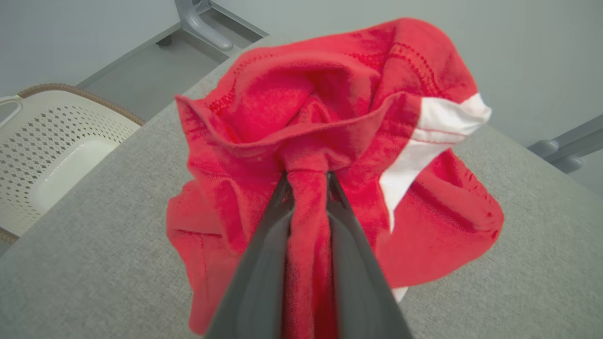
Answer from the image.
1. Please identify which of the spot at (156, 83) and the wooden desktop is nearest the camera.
This photo doesn't show any wooden desktop.
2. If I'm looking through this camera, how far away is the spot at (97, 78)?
Depth: 19.6in.
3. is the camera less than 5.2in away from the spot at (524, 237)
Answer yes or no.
no
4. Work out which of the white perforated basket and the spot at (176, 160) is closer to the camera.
It's the spot at (176, 160).
